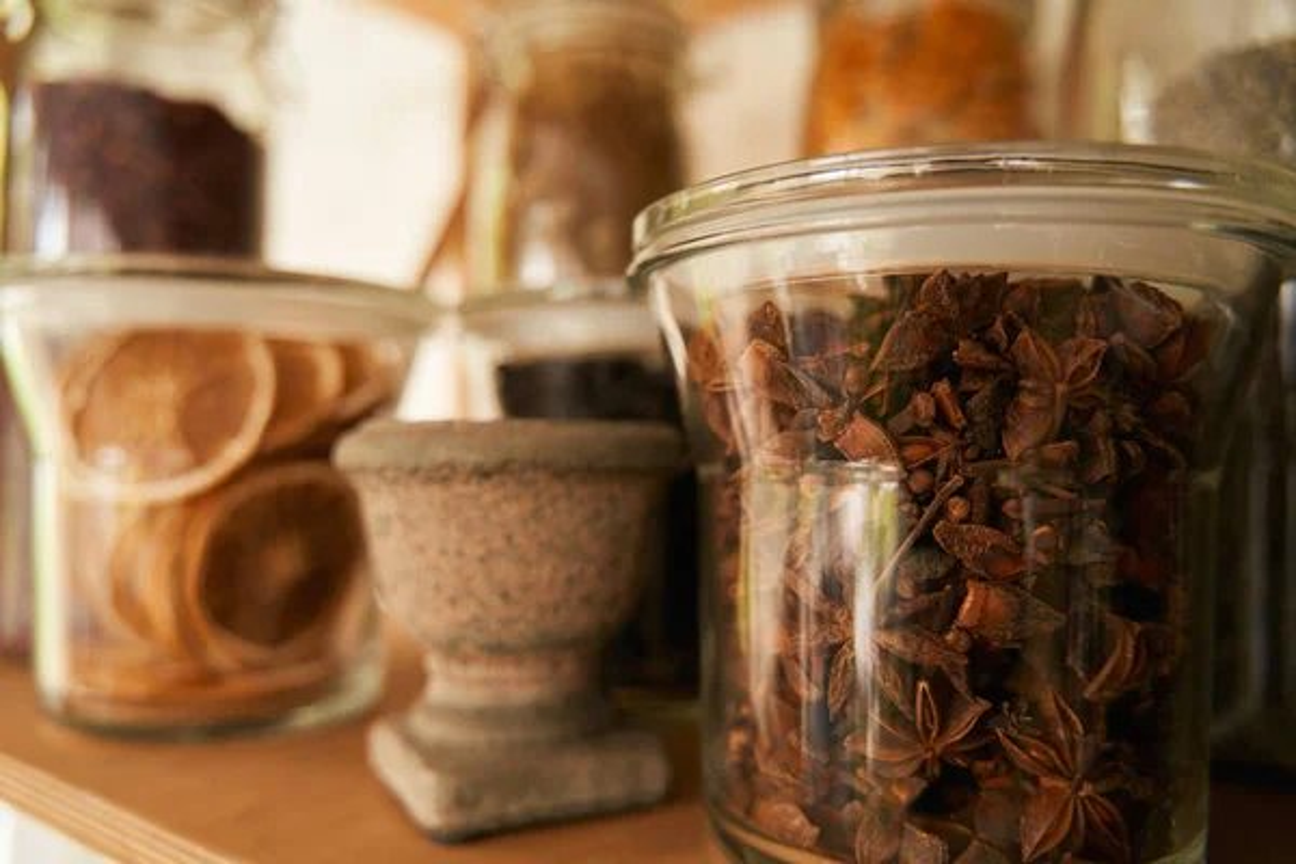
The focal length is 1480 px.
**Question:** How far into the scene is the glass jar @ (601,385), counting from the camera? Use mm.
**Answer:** 385 millimetres

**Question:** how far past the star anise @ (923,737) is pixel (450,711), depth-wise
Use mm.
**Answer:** 70 millimetres

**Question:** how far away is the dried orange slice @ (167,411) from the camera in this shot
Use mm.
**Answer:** 391 millimetres

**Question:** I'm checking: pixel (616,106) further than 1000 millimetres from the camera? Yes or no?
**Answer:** no

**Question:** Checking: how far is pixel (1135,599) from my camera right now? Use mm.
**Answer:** 281 millimetres

